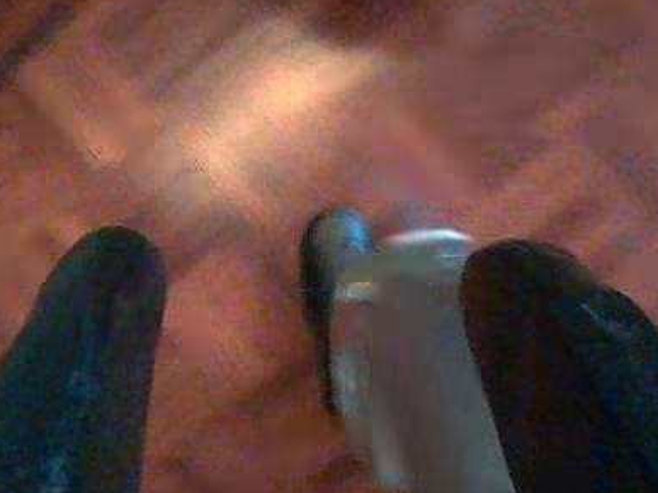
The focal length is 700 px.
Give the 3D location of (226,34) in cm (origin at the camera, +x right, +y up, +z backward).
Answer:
(-9.3, 19.3, -61.9)

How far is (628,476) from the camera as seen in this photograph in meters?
0.065

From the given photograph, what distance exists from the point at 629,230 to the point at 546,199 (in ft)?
0.254

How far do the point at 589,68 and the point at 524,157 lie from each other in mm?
93

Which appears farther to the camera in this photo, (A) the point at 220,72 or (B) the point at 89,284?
(A) the point at 220,72

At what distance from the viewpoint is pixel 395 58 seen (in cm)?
61.9

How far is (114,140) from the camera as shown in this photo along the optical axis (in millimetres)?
632

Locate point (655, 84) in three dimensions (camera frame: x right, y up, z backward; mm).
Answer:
(282, 142, -621)

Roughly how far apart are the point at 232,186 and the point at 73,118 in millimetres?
164

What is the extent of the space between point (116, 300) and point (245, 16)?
0.583 metres

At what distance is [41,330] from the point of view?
0.070 meters

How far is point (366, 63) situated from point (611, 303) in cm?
56.7

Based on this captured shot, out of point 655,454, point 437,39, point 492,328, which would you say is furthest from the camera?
point 437,39

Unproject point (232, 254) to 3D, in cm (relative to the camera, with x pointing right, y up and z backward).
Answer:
(-9.1, -0.7, -64.0)

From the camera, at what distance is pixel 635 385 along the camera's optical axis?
0.224ft

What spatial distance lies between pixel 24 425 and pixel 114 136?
2.004 feet

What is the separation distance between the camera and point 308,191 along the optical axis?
0.633 meters

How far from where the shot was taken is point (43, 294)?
79 millimetres

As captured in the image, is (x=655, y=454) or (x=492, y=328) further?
(x=492, y=328)

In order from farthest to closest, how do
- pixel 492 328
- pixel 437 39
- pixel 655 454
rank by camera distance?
pixel 437 39 → pixel 492 328 → pixel 655 454

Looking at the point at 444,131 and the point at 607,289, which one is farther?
the point at 444,131

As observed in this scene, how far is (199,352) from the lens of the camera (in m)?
0.652

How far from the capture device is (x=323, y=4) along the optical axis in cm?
61.5
